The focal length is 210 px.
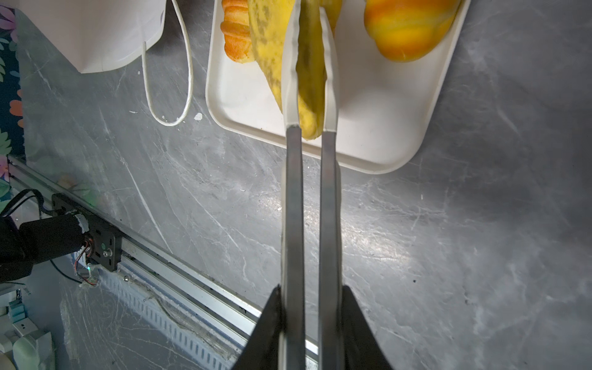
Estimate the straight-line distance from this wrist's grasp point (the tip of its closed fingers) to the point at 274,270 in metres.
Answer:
0.158

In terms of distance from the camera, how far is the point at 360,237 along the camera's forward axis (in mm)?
198

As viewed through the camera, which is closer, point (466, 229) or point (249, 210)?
point (466, 229)

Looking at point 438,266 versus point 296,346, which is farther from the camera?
point 438,266

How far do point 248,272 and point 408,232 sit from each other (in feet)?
0.617

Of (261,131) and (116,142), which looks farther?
(116,142)

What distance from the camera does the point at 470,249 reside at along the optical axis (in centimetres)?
16.7

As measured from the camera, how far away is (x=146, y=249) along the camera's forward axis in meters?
0.327

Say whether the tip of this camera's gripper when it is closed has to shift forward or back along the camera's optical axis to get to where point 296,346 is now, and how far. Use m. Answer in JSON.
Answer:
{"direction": "back", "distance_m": 0.024}

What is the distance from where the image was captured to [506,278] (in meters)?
0.160

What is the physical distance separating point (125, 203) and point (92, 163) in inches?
3.99

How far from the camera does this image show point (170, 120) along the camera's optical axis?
0.891 feet

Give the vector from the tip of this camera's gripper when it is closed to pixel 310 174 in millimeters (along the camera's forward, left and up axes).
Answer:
(115, -2, 55)

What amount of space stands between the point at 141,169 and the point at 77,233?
0.569 ft

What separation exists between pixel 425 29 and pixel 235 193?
22.6 cm

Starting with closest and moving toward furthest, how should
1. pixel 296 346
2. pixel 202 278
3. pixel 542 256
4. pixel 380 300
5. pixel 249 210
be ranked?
pixel 296 346 < pixel 542 256 < pixel 380 300 < pixel 249 210 < pixel 202 278

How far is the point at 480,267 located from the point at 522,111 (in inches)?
4.47

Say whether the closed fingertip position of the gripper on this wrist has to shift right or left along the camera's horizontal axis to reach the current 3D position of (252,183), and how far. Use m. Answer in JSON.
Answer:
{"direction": "left", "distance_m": 0.064}

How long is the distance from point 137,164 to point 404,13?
370 millimetres

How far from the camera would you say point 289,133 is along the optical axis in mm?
90

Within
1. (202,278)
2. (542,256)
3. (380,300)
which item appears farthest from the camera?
(202,278)

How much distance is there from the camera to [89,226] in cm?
35.7

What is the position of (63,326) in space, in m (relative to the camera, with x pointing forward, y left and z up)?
(0.447, 0.532, -0.297)

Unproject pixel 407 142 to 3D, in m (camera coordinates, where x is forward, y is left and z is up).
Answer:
(0.172, -0.080, 0.028)

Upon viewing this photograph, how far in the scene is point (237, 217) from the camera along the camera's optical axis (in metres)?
0.250

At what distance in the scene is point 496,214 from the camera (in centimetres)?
15.8

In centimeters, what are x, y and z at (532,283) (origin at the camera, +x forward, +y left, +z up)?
(15.5, -16.6, -7.4)
